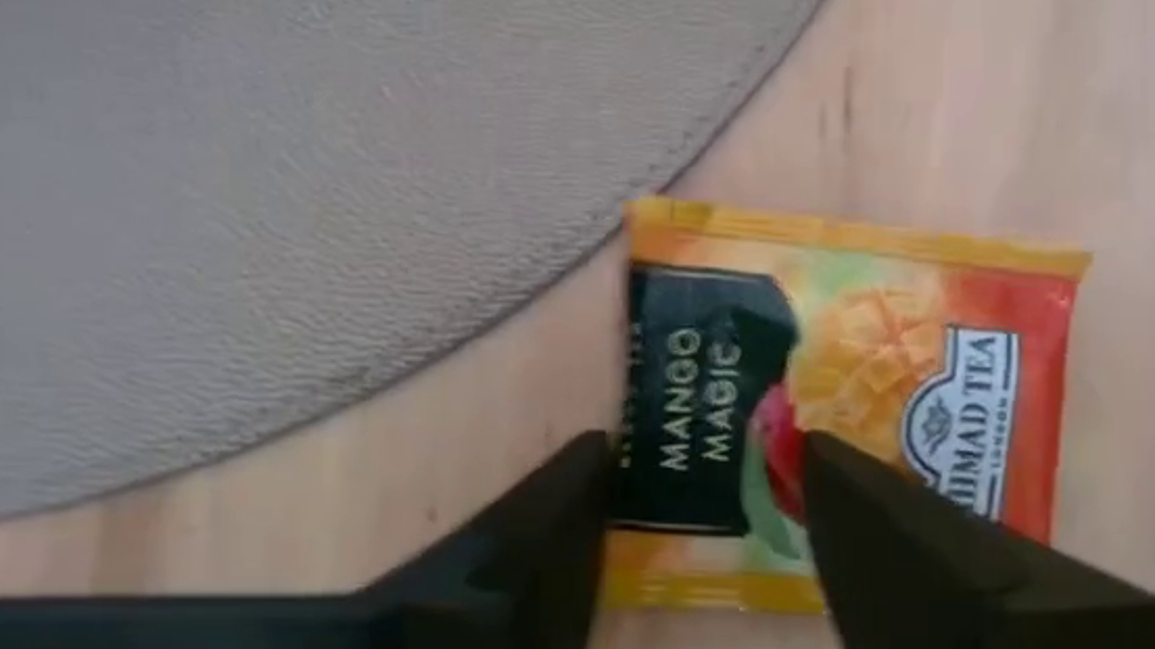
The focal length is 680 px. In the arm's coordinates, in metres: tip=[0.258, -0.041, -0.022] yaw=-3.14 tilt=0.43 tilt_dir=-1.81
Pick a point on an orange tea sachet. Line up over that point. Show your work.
Orange tea sachet: at (838, 418)
Where the gripper would land: (707, 466)
Gap right in the picture ≈ 0.015 m
Gap up in the picture ≈ 0.008 m
Picture right, in the arm's axes = (cos(yaw), sin(yaw)) = (cos(-3.14), sin(-3.14)) = (-1.000, -0.002)
Picture up, in the arm's axes = (-sin(yaw), cos(yaw)) = (0.002, -1.000)
Move = gap right × picture right + gap up × picture up = 0.015 × (-1.000, -0.002) + 0.008 × (0.002, -1.000) = (-0.015, -0.008) m
New position = tip + move = (0.258, -0.041) + (-0.015, -0.008) = (0.243, -0.049) m
Distance to move = √((-0.015)² + (-0.008)²) = 0.017 m
Lined up to begin with (within 0.02 m)? 0.017 < 0.02, so yes
